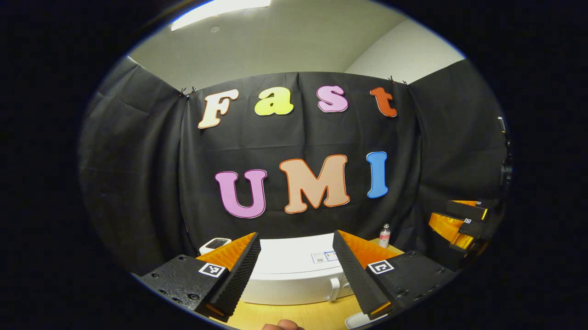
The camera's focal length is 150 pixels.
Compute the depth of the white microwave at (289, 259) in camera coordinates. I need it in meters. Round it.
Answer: 0.36 m
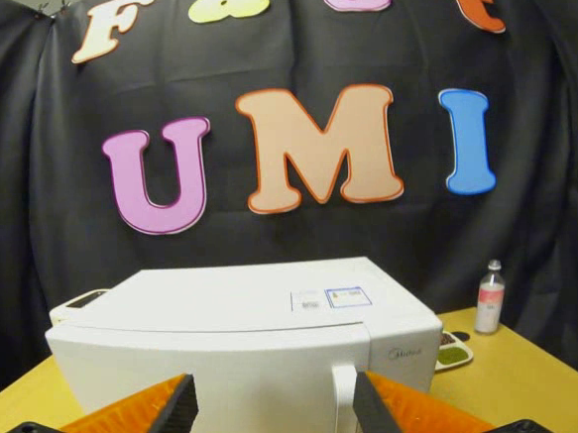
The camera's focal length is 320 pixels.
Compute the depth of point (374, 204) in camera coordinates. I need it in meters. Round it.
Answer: 0.69 m
